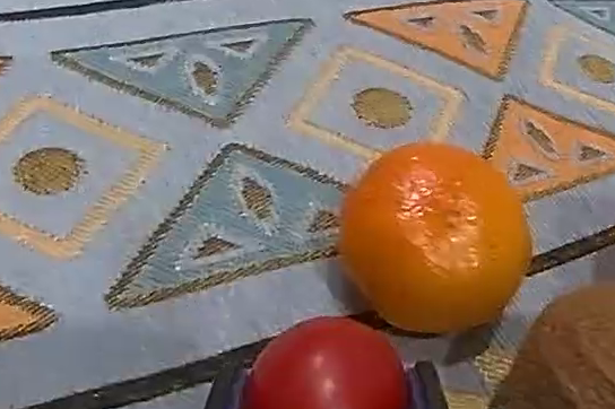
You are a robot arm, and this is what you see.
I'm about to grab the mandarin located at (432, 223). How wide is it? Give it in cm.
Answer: I'd estimate 4.3 cm.
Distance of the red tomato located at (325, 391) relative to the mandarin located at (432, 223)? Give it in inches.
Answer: approx 2.1 in
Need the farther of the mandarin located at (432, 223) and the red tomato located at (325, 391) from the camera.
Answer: The mandarin, I'd say.
